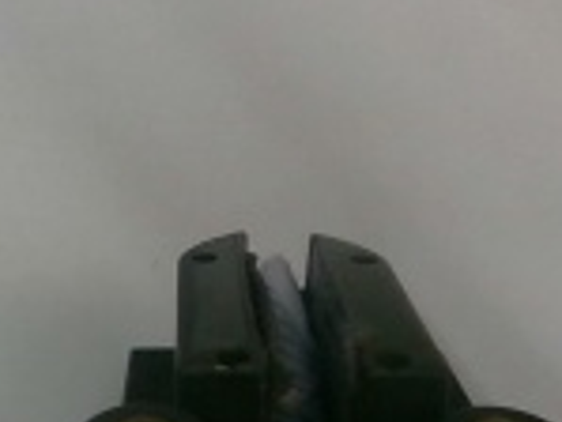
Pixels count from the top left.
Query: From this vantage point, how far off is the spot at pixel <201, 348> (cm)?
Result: approximately 8.1cm
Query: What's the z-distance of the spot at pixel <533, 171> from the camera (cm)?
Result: approximately 15.2cm
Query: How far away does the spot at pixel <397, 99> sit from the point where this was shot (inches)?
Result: approximately 6.0in
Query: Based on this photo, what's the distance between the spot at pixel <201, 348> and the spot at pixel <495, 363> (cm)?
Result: approximately 7.0cm
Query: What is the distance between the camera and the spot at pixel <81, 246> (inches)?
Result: approximately 5.2in
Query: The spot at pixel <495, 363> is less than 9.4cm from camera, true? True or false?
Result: false
